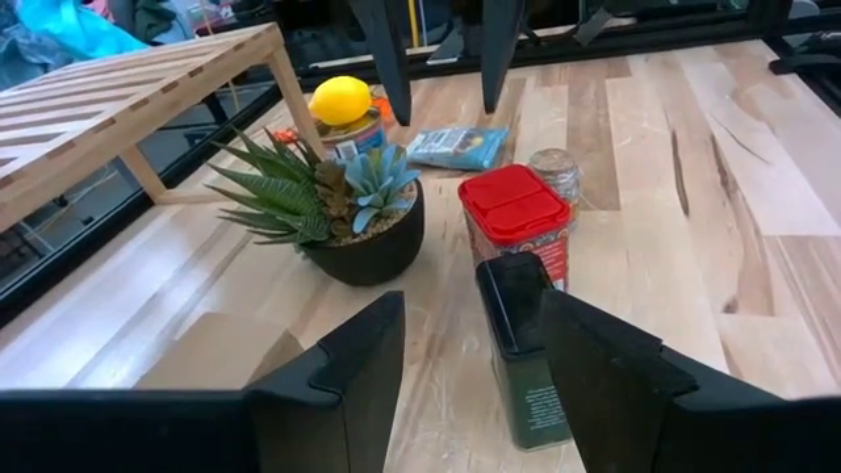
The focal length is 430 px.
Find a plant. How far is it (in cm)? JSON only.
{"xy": [377, 176], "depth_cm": 27.9}
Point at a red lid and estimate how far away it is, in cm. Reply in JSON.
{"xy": [515, 205], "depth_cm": 24.1}
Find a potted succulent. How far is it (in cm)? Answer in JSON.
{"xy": [339, 208], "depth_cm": 27.1}
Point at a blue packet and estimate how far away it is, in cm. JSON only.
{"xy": [454, 149], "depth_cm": 43.9}
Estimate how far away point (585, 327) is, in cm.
8.1
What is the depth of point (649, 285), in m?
0.280
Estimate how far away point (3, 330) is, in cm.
40.1
